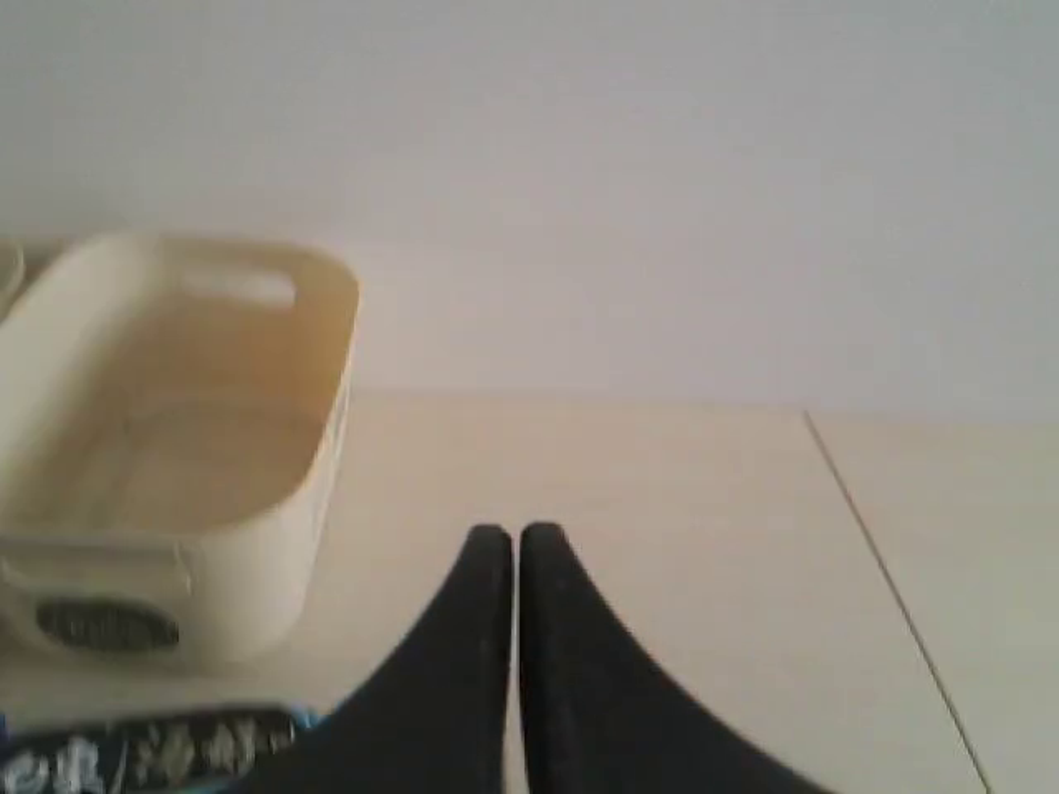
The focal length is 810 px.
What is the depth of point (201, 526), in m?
0.513
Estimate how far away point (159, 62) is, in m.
0.455
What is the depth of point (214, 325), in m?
0.567
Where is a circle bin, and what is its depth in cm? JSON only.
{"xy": [174, 368], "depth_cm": 58.6}
